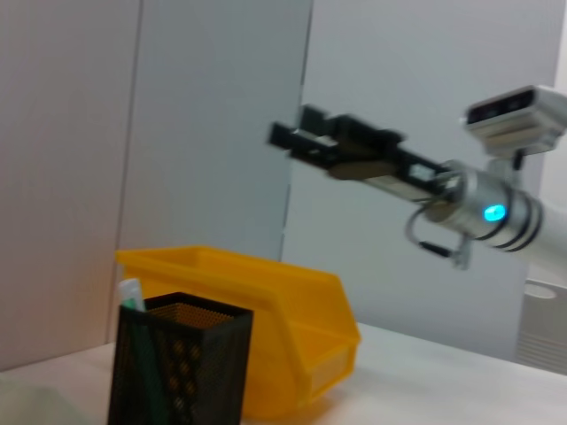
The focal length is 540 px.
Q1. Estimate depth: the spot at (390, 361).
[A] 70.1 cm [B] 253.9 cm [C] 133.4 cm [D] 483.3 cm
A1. [A] 70.1 cm

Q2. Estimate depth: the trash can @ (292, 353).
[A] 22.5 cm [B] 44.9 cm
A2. [B] 44.9 cm

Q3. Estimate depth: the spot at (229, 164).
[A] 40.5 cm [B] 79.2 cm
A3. [B] 79.2 cm

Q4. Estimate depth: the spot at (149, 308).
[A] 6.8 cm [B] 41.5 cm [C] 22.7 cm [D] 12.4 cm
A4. [B] 41.5 cm

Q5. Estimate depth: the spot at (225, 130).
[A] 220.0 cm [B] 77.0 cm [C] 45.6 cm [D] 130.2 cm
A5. [B] 77.0 cm

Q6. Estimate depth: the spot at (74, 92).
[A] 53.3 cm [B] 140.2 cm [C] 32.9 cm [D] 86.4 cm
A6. [A] 53.3 cm

